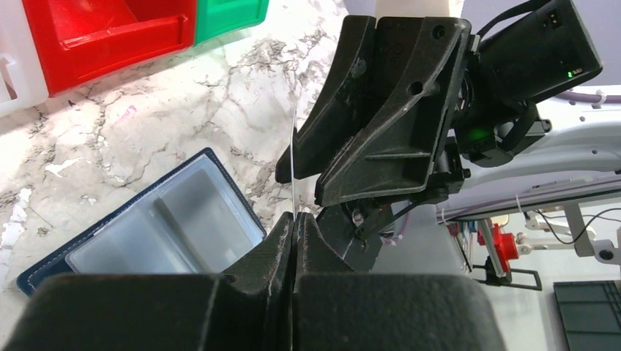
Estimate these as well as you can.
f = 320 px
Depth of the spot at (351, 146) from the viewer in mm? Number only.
171
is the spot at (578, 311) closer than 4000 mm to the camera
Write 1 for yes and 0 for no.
1
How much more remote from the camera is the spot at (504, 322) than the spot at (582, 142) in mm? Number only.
1979
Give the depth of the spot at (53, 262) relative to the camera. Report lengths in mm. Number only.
174
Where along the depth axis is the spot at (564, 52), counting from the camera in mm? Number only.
187
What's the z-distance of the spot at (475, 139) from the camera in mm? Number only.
290
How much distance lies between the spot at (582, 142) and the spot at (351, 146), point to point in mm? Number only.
315
